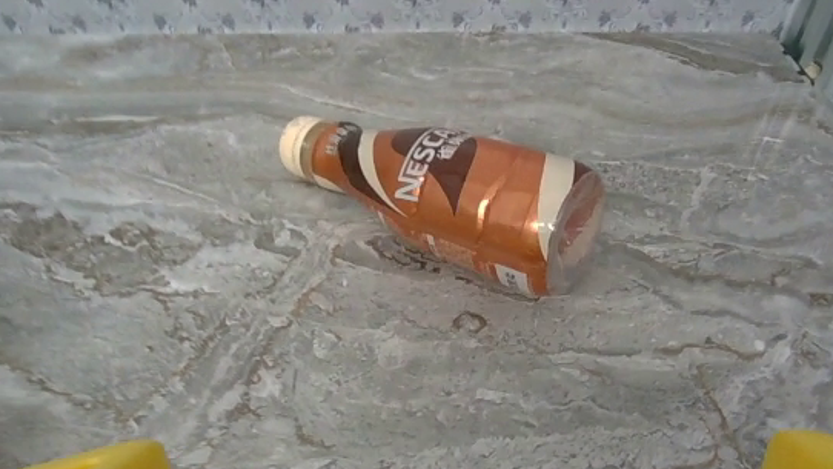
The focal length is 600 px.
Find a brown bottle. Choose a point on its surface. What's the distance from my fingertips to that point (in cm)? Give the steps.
Where the fingertips would meet: pixel (468, 464), depth ≈ 9.3 cm
Brown bottle: pixel (443, 208), depth ≈ 23.3 cm
Forward = object depth - fingertip depth = 23.3 - 9.3 = 14.0 cm
Right of the fingertips ≈ -0.8 cm
Down from the fingertips ≈ -4.7 cm
Distance = √(forward² + right² + down²) = √(14.0² + (-0.8)² + (-4.7)²) = 14.8 cm
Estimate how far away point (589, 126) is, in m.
0.364
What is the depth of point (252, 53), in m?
0.423
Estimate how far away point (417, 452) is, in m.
0.221
